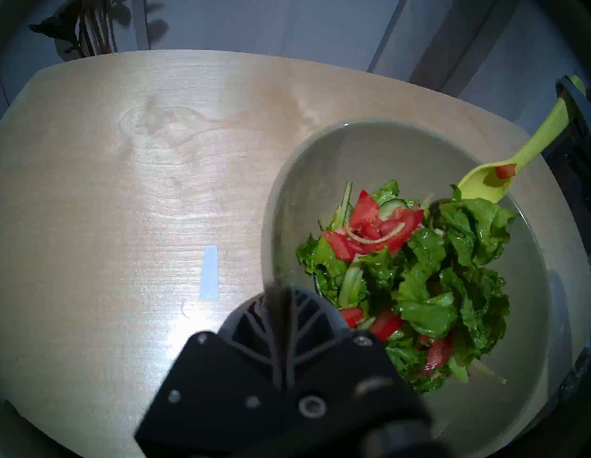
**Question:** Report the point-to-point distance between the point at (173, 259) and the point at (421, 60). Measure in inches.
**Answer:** 78.3in

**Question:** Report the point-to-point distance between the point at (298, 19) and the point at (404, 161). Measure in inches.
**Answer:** 55.0in

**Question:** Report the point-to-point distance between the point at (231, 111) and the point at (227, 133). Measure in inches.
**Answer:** 1.7in

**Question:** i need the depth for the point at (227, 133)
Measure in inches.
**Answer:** 10.2in

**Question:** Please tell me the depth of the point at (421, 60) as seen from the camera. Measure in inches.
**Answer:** 55.4in

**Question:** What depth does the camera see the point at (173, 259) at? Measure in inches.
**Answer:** 7.2in

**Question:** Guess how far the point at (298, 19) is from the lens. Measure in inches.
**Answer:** 42.1in

